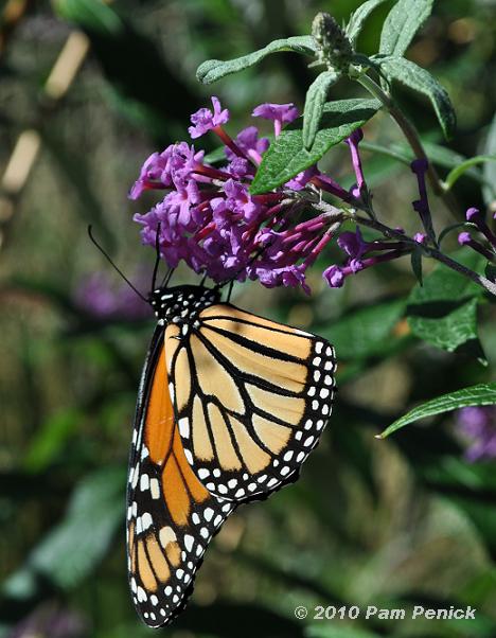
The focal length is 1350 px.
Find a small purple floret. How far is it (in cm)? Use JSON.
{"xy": [208, 119], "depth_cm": 21.9}
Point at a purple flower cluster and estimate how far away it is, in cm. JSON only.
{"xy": [254, 220], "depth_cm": 21.1}
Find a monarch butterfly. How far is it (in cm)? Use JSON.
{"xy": [213, 432], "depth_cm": 26.4}
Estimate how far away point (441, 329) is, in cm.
23.0
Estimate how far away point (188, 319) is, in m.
0.270
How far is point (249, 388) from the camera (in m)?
0.263
